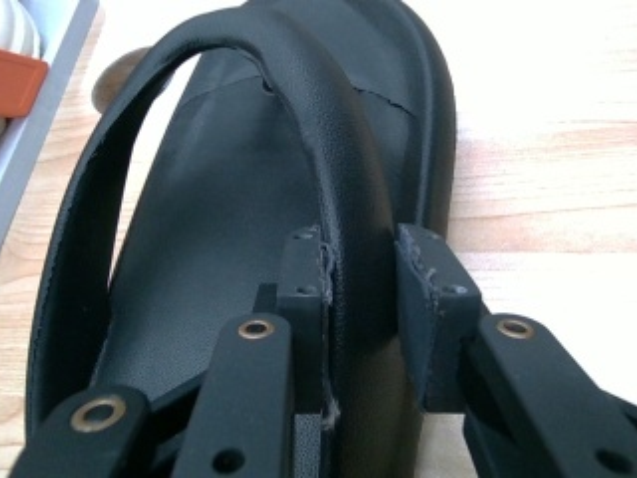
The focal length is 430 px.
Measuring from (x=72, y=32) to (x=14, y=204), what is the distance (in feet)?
0.373

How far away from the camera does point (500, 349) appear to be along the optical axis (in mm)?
63

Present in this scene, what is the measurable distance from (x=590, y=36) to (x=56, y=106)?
26.3cm

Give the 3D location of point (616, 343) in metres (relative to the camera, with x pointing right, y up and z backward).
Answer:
(0.085, -0.030, -0.122)

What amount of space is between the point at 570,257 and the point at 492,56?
93 mm

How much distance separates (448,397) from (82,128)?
0.742 feet

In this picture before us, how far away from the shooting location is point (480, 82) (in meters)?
0.175

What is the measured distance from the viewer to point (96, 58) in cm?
25.1

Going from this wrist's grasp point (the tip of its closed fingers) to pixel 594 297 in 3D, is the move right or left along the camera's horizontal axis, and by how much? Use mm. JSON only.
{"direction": "right", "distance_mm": 72}

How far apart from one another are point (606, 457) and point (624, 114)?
149mm

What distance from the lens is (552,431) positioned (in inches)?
1.90

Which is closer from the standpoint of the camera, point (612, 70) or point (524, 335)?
point (524, 335)

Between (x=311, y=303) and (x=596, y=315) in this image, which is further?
(x=596, y=315)

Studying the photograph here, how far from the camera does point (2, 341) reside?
0.178 metres

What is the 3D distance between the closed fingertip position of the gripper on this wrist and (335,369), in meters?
0.037

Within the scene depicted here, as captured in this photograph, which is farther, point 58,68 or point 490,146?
point 58,68

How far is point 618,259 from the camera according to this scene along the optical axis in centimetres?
13.1

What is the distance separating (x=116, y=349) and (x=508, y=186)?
156 millimetres

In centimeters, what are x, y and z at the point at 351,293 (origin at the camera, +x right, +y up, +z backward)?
(0.6, -1.1, -8.4)

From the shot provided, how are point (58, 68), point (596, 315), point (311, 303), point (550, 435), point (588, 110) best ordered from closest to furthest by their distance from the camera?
point (550, 435) < point (311, 303) < point (596, 315) < point (588, 110) < point (58, 68)

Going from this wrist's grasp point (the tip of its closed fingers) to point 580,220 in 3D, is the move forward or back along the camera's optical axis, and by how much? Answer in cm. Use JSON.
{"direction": "forward", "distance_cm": 2.8}

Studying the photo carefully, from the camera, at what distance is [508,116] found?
0.164 metres

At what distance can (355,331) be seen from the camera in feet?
0.275

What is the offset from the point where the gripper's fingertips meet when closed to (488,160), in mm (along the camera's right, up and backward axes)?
(52, 35, -46)

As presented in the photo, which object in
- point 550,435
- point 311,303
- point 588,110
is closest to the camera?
point 550,435

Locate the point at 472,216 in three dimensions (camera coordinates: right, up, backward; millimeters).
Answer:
(54, 8, -150)

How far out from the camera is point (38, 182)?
216mm
